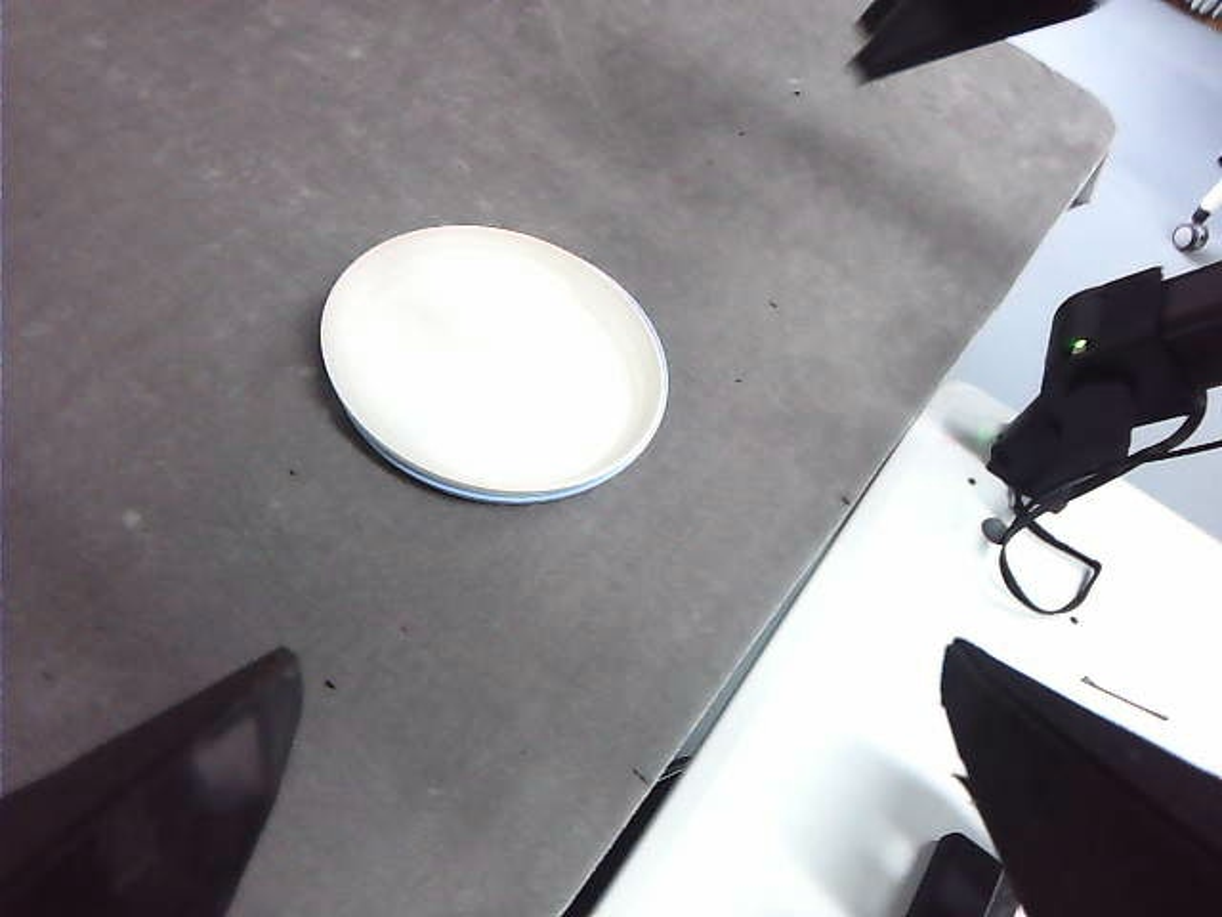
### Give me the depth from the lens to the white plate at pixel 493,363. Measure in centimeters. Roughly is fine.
54 cm.

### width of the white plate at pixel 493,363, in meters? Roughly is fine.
0.21 m.

